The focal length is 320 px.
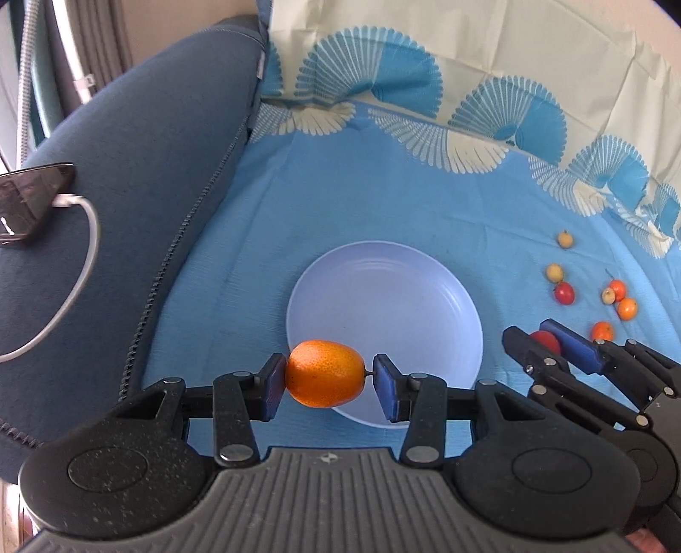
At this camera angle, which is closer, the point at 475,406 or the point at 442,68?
the point at 475,406

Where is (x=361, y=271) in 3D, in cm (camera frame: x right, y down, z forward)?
(3.2, -1.4, 33.8)

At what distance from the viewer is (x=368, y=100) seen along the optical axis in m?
0.495

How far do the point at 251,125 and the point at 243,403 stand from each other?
1.645 feet

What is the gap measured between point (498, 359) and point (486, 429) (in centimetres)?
28.1

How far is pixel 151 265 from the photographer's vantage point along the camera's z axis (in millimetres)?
263

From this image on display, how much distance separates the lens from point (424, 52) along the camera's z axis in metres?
0.410

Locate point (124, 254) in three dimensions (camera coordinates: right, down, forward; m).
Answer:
(-0.172, -0.025, 0.221)

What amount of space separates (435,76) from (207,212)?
0.437m

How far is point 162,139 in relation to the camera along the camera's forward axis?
0.261 m

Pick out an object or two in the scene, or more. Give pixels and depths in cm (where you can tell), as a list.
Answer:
- oval orange kumquat [324,373]: 13.1 cm
- dark cushion [141,170]: 23.5 cm
- phone [30,200]
- pale blue plate [396,306]: 32.7 cm

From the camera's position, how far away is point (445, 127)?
1.674 feet

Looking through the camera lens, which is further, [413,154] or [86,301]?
[413,154]

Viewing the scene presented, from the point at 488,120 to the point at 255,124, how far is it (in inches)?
16.83

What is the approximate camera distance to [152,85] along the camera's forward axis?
10.70 inches

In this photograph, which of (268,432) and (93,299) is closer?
(93,299)

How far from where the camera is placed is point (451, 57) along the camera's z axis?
0.409 m

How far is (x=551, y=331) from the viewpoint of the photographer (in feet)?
0.539
